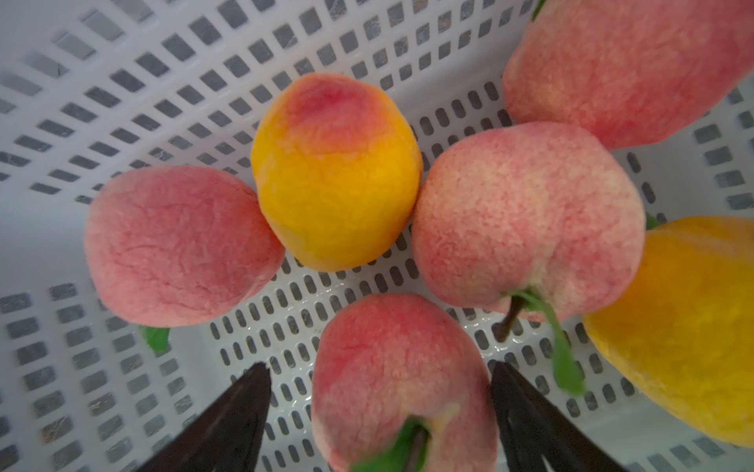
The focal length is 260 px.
If the white basket at (x=95, y=402) were knocked straight sideways toward the closer of the photo's left and right edges, which edge would it head for, right or left? Left.
Pushed sideways the long way to the frame's border, which border does the white basket at (x=95, y=402) hit, right or left? Right.
